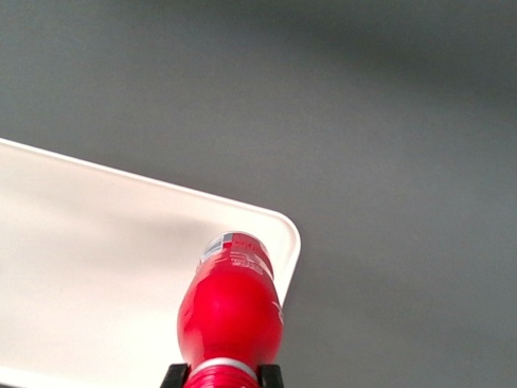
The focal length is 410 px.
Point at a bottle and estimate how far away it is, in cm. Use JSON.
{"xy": [230, 320], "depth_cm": 17.1}
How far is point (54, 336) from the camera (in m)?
0.431
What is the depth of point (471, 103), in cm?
37.9
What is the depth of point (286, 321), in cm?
43.4
